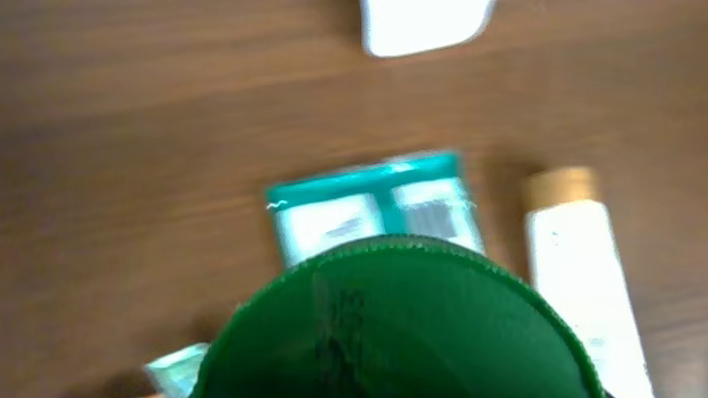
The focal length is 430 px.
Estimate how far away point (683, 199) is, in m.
0.361
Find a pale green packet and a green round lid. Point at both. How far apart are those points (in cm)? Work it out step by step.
Pale green packet: pixel (401, 197), depth ≈ 31.0 cm
Green round lid: pixel (395, 366), depth ≈ 6.5 cm
Difference in the image plane ≈ 5.0 cm
Depth difference = 31.0 - 6.5 = 24.5 cm
Total distance = sqrt(difference in the image plane^2 + depth difference^2) = sqrt(5.0^2 + 24.5^2) = 25.0 cm
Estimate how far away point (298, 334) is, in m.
0.064
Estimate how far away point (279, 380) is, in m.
0.065
